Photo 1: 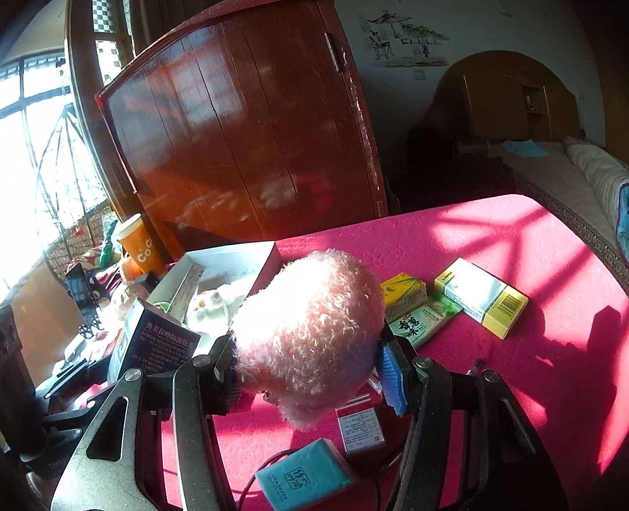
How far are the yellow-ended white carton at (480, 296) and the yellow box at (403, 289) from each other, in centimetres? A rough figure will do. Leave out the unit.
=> 10
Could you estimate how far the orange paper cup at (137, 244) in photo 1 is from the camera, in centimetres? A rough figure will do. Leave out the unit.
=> 46
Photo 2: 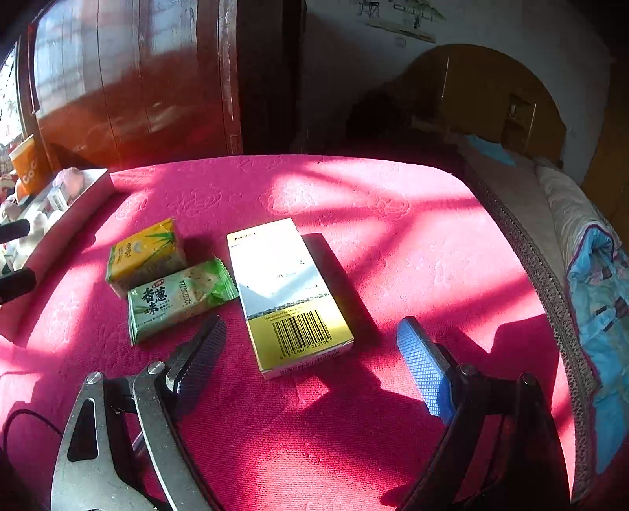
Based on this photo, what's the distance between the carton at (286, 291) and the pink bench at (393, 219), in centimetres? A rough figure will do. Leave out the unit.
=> 14
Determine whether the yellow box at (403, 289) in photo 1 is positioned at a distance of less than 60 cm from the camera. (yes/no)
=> Yes.
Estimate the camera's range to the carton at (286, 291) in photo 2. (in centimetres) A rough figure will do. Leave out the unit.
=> 15
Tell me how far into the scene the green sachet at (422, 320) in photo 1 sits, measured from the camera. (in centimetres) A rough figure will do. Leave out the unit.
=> 24
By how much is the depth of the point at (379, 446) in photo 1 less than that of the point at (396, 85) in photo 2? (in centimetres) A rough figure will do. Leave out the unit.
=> 107
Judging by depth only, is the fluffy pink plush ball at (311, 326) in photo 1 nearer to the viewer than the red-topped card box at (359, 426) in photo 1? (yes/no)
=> Yes.
